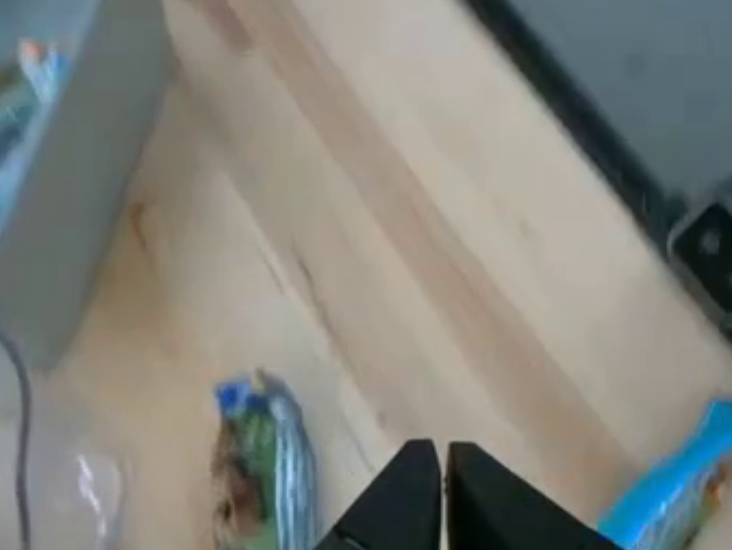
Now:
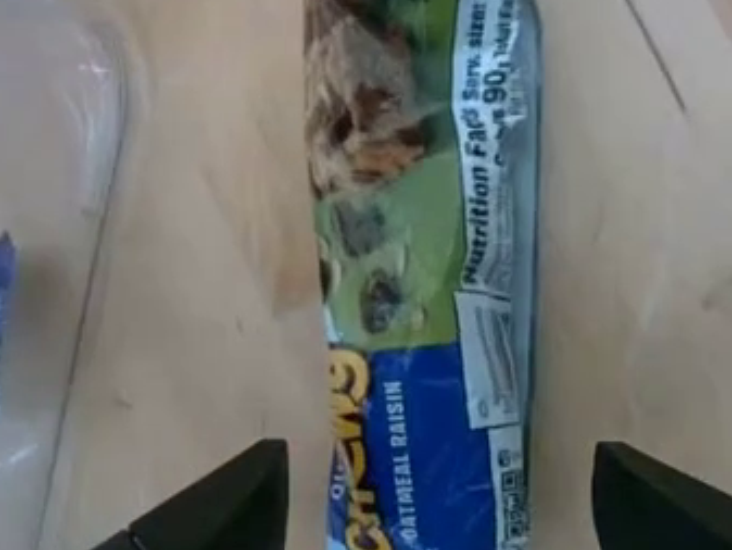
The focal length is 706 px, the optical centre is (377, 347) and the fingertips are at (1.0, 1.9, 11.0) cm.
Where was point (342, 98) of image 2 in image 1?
[227, 500]
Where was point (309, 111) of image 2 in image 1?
[213, 505]
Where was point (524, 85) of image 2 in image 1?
[307, 490]
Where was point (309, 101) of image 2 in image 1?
[213, 500]
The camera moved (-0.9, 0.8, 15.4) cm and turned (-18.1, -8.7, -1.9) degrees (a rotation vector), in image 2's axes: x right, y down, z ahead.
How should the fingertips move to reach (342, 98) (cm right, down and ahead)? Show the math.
Match in image 1: (227, 500)
Lens distortion: small
Without the rotation = (227, 500) rotated by (18.1, 8.7, 1.9) degrees = (338, 270)
Disparity in y = 270 - 98 = 172 px
Pixels from centre = 270 - 347 = -77 px
Depth = (focal length * move down - pixels from centre * move ahead) / disparity = (706 * 0.8 - (-77) * 15.4) / 172 = (564.8 - (-1185.8)) / 172 = 1750.6 / 172 = 10.2 cm
Right of the camera = (x - centre x) * depth / focal length = (342 - 377) * 10.2 / 706 = -0.5 cm
Down from the camera = (y - centre y) * depth / focal length = (98 - 347) * 10.2 / 706 = -3.6 cm
Offset = (right, down, depth) - fingertips = (-0.5, -3.6, 10.2) - (1.0, 1.9, 11.0) = (-1.5, -5.5, -0.8) cm
Between the fingers? no
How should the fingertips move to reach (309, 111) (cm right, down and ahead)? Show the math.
Match in image 1: (213, 505)
Lens distortion: small
Without the rotation = (213, 505) rotated by (18.1, 8.7, 1.9) degrees = (324, 274)
Disparity in y = 274 - 111 = 163 px
Pixels from centre = 274 - 347 = -73 px
Depth = (focal length * move down - pixels from centre * move ahead) / disparity = (706 * 0.8 - (-73) * 15.4) / 163 = (564.8 - (-1124.2)) / 163 = 1689 / 163 = 10.4 cm
Right of the camera = (x - centre x) * depth / focal length = (309 - 377) * 10.4 / 706 = -1.0 cm
Down from the camera = (y - centre y) * depth / focal length = (111 - 347) * 10.4 / 706 = -3.5 cm
Offset = (right, down, depth) - fingertips = (-1.0, -3.5, 10.4) - (1.0, 1.9, 11.0) = (-2.0, -5.4, -0.6) cm
Between the fingers? no
